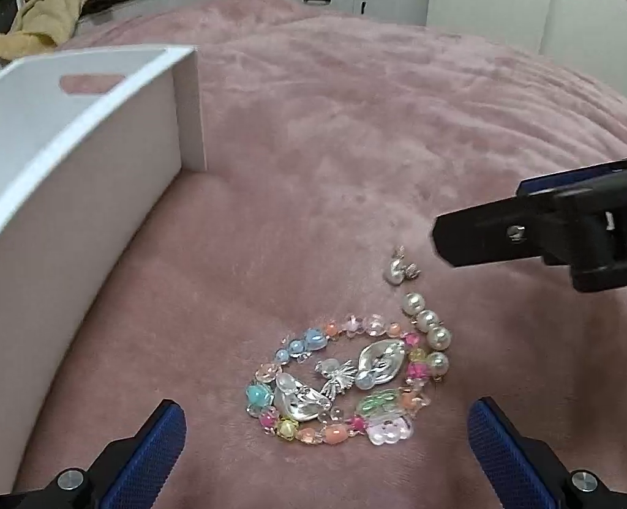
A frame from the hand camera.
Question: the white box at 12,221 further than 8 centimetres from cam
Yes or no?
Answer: Yes.

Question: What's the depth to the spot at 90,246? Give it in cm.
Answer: Approx. 17.5 centimetres.

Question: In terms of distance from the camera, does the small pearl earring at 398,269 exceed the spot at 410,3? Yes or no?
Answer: No.

